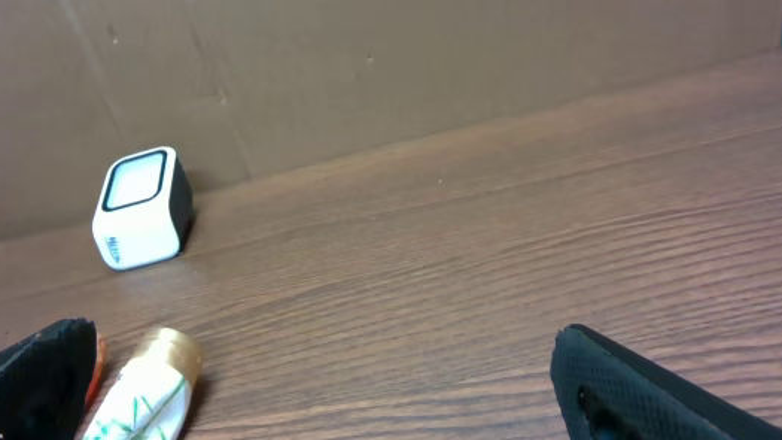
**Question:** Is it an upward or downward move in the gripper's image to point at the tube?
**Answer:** down

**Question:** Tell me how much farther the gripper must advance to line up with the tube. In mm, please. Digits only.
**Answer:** 129

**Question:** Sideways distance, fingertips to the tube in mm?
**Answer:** left 108

